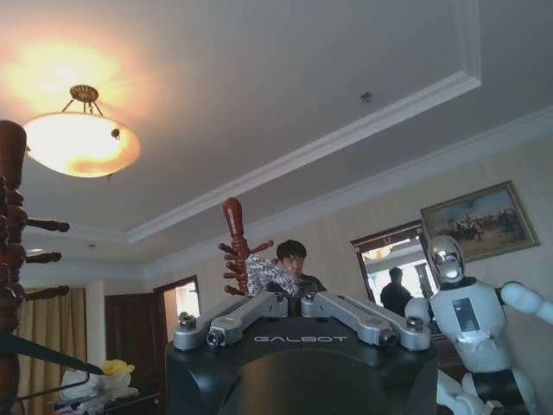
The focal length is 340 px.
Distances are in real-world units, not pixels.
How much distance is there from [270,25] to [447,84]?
1.510 m

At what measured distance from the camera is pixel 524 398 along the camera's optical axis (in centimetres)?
145.0

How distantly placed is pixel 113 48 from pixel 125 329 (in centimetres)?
408.8

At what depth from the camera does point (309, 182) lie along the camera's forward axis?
3.514m

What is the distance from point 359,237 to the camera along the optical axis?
12.121 ft

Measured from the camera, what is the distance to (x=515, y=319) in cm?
288.8

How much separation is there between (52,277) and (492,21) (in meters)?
5.102

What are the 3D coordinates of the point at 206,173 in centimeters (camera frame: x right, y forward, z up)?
(-61.4, 316.9, 34.6)

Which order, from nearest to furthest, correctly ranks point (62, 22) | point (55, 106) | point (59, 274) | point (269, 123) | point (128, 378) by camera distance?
point (62, 22) → point (55, 106) → point (269, 123) → point (128, 378) → point (59, 274)

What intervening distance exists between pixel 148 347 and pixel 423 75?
4.760 meters

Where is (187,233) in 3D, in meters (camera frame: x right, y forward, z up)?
(-1.100, 4.361, -0.303)

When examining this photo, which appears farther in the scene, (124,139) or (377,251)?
(377,251)

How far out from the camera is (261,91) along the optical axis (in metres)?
2.231

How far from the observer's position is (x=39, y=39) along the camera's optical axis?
158.4 cm

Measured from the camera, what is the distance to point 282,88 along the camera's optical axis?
7.366ft

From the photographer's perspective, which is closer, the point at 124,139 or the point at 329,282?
the point at 124,139

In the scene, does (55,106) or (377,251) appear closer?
(55,106)

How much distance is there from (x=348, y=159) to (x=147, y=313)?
375.7 cm

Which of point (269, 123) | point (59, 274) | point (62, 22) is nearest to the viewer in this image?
point (62, 22)

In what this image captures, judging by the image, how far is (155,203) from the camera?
3585 millimetres

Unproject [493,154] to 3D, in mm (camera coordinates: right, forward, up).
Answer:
(2079, 3159, 527)

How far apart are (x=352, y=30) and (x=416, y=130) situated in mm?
1320

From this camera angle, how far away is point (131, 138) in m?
1.812
